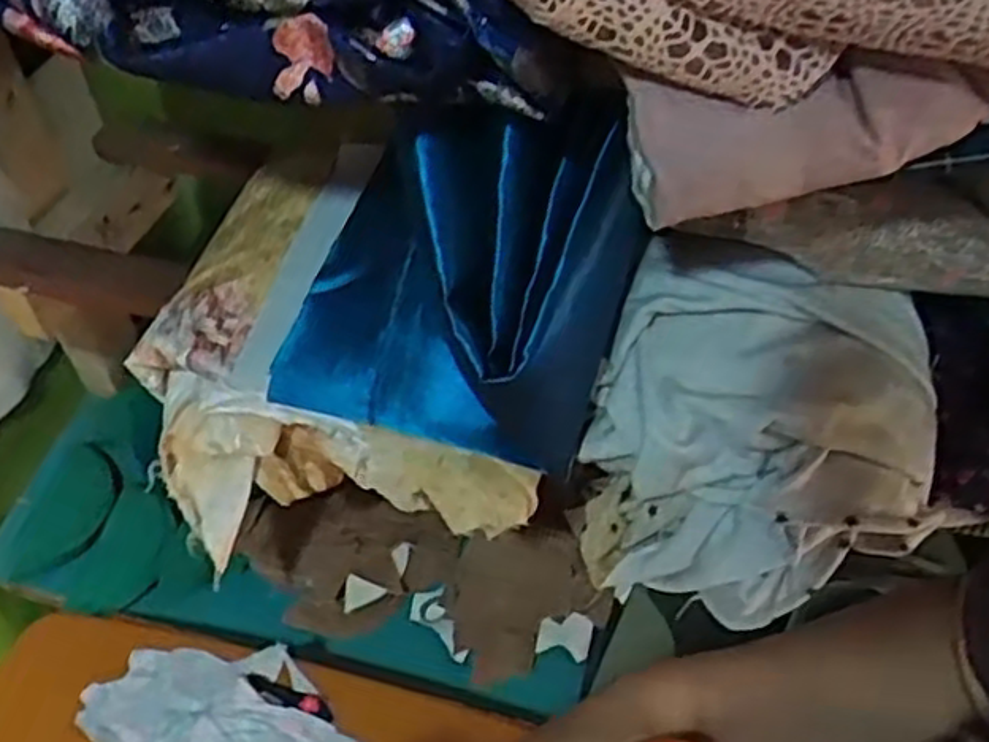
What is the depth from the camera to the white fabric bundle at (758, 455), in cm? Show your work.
Edges: (741, 243), (741, 631)
True size across the view ~ 22.1 cm
Size in the image = 631 - 243 = 388 px
Focal length ~ 960 px
Depth = focal length * true size / size in the image = 960 * 22.1 / 388 = 54.7 cm
